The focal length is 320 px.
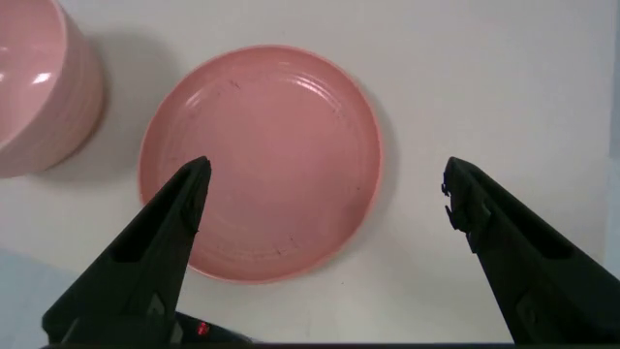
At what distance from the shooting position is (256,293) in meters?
0.205

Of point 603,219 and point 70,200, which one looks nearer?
point 603,219

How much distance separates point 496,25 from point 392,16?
0.261ft

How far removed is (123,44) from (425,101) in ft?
0.854

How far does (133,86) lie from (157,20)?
68mm

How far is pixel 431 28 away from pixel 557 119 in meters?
0.113

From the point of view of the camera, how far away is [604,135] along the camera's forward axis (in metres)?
0.208

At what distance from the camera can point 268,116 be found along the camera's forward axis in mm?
237

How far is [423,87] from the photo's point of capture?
23.3 centimetres

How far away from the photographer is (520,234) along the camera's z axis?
0.081 meters

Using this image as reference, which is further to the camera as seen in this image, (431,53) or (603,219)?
(431,53)

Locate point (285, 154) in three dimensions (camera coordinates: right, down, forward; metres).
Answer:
(-0.015, -0.015, 0.231)

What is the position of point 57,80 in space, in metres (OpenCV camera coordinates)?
(-0.145, -0.055, 0.185)

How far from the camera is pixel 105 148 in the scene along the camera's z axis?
24.8 centimetres

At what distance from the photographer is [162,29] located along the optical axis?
277 millimetres

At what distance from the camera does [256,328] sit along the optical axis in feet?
0.653

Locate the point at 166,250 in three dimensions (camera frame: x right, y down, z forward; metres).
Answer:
(-0.037, 0.020, 0.083)

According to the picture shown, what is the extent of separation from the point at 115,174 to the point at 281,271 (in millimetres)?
148

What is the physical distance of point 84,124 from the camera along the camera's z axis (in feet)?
0.710

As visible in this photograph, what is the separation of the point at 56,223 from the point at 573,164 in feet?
1.209
